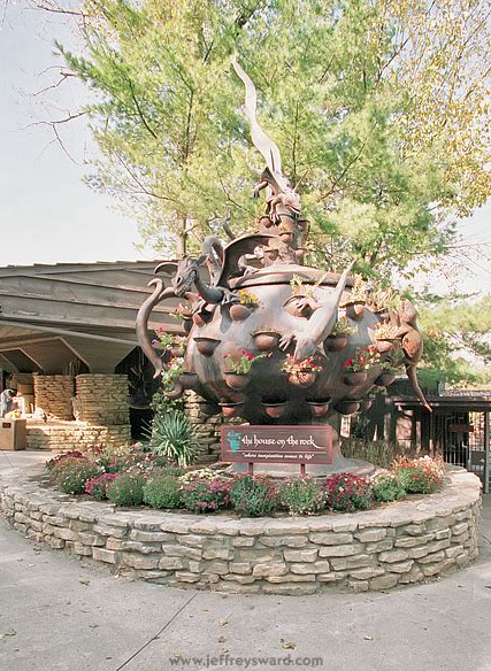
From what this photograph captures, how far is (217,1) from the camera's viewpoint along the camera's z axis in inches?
566

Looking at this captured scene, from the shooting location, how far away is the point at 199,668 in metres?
3.62

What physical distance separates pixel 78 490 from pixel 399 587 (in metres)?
4.02

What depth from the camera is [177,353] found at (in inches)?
314

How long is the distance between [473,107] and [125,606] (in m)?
12.2

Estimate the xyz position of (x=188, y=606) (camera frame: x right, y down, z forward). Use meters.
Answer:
(-0.49, 2.32, 4.70)

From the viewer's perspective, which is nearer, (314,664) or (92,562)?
(314,664)

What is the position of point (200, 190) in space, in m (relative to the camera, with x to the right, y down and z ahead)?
(-0.97, -3.15, 12.03)

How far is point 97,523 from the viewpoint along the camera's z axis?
571cm

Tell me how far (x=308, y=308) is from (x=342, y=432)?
28.3 feet

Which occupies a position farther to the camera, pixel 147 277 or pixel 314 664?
pixel 147 277

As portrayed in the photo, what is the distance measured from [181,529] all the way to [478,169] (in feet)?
33.0

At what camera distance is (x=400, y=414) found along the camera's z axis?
13.3 m

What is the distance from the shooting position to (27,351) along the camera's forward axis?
16158mm

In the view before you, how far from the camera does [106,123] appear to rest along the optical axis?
13.8 m

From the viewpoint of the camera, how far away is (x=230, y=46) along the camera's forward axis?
42.9 feet

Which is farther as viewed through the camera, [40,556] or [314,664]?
[40,556]

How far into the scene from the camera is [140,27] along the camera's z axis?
13040 mm

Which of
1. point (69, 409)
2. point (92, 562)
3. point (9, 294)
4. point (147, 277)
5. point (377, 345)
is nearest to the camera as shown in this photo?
point (92, 562)

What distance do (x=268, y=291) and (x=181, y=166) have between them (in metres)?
7.74

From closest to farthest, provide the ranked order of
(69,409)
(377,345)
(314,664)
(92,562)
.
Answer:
(314,664) < (92,562) < (377,345) < (69,409)

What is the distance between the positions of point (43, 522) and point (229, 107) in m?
9.36

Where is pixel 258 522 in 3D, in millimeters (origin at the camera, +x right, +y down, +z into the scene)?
(122, 1797, 5282)
